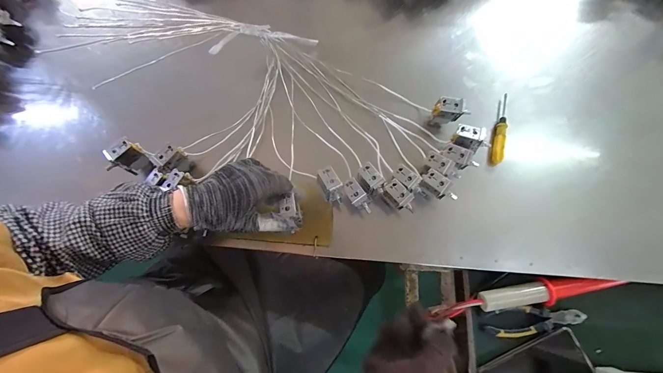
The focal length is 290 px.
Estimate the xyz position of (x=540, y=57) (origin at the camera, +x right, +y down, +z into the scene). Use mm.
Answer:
(384, -236, 539)

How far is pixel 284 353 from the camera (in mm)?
472

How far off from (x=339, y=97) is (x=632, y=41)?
0.55 metres

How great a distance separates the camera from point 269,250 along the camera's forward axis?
0.46 m

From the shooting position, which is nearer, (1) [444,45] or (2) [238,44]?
(2) [238,44]

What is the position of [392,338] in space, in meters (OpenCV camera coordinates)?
(0.084, 0.209, 0.405)

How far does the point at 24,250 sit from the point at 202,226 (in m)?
0.17

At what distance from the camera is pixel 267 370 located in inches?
17.05

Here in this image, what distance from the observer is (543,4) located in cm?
56.4

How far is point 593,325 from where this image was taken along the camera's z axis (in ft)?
1.57

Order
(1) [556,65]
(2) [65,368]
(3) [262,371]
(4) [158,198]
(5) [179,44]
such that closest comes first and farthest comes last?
(2) [65,368], (4) [158,198], (3) [262,371], (5) [179,44], (1) [556,65]

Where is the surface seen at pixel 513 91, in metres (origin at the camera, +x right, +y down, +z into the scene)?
(0.324, -0.170, 0.523)

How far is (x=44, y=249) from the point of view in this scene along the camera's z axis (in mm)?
308

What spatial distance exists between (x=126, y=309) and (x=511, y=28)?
717 mm

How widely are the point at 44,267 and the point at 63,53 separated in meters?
0.44

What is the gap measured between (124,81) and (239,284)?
1.326 ft

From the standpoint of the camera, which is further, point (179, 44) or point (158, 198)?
point (179, 44)

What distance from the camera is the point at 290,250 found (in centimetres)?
46.2

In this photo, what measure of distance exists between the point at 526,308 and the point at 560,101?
1.175 ft

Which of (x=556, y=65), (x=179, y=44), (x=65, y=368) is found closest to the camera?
(x=65, y=368)

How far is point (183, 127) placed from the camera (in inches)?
22.38

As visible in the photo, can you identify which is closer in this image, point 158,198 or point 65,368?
point 65,368

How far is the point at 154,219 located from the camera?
34.3 centimetres
